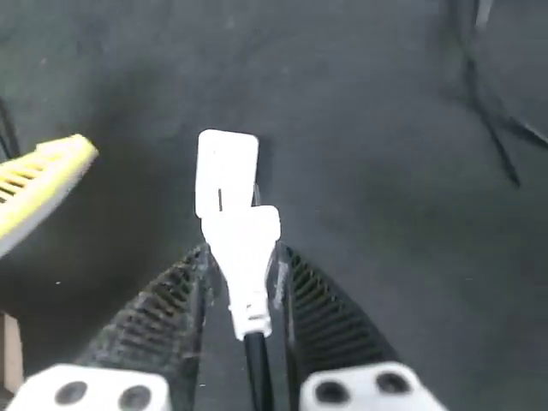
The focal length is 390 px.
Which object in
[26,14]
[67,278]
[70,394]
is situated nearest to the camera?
[70,394]

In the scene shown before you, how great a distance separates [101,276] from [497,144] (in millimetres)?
256

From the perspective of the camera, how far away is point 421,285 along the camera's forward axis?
252 millimetres

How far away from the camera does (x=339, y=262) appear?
248 mm

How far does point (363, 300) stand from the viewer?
0.837 ft

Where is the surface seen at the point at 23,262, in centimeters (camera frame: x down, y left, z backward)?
(3.8, 15.6, -24.8)

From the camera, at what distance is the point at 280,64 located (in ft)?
0.714

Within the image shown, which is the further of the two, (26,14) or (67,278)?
(67,278)

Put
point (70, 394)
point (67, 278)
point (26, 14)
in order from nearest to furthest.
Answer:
point (70, 394) → point (26, 14) → point (67, 278)

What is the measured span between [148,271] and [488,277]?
21.8 cm

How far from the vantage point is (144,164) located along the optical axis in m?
0.232

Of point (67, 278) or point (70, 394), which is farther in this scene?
point (67, 278)

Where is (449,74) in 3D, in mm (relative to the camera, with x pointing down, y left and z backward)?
(-71, -101, -219)

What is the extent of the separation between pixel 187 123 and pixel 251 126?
0.122 ft

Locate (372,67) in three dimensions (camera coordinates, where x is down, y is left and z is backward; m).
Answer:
(-0.075, -0.058, -0.218)

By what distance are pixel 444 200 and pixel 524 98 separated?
0.235ft

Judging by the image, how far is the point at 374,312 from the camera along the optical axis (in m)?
0.257

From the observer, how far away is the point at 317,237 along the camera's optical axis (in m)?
0.244

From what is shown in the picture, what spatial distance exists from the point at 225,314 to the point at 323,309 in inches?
6.70

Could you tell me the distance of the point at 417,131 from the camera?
227 mm

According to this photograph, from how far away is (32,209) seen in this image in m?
0.134

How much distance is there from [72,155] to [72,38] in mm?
110

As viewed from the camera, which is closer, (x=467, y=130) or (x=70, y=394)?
(x=70, y=394)
